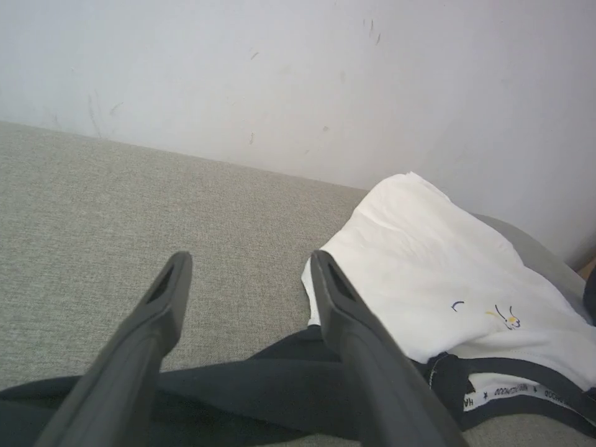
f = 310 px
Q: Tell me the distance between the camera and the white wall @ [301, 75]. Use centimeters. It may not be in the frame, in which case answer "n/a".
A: 49.0 cm
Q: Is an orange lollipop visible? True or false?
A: false
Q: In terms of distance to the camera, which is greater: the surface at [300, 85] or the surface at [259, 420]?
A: the surface at [300, 85]
